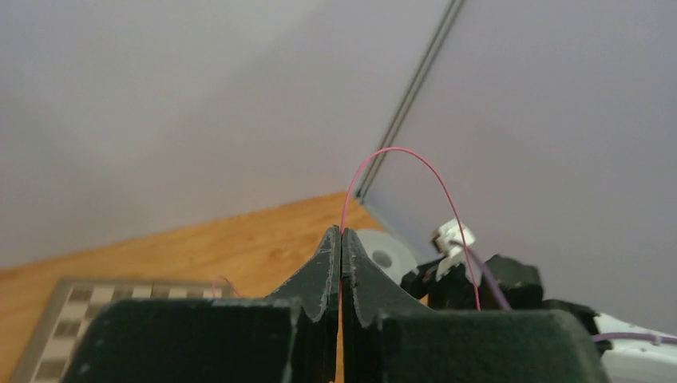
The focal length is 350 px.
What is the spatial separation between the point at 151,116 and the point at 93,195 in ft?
0.590

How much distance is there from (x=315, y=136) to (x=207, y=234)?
0.352 m

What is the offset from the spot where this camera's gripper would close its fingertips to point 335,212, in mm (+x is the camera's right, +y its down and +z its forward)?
(-26, 36, 887)

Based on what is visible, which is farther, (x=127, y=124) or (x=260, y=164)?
(x=260, y=164)

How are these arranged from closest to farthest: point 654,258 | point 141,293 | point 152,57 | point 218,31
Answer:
point 152,57 < point 218,31 < point 141,293 < point 654,258

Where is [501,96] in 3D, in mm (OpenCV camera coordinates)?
(380, -239, 830)

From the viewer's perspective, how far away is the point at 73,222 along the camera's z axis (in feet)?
2.016

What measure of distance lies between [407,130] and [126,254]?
2.566 ft

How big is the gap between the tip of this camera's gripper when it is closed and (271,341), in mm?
117

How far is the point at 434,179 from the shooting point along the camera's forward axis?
1000 millimetres

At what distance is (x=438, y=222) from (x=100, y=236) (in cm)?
83.1

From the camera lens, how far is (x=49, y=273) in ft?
1.986

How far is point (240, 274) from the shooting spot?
0.748 m

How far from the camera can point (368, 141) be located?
104.7 cm

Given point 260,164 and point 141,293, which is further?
point 260,164

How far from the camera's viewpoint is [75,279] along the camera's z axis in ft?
1.935

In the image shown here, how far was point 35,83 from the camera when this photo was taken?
455 mm

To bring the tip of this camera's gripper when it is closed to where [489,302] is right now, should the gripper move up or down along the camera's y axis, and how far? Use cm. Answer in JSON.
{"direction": "down", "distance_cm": 11.1}

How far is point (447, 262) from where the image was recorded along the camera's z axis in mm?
474

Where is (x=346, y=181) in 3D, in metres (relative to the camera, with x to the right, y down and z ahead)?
(0.004, -0.043, 1.120)

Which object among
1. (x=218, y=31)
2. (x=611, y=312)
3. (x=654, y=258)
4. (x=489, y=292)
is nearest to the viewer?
(x=489, y=292)

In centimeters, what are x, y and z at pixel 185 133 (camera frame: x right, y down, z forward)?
(-29.8, -11.5, 64.4)

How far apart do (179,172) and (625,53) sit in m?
0.901

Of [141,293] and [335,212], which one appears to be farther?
[335,212]

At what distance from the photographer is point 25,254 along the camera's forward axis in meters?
0.596

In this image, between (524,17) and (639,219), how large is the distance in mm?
491

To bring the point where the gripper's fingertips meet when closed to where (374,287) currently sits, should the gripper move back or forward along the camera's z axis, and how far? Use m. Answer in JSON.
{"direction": "back", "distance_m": 0.064}
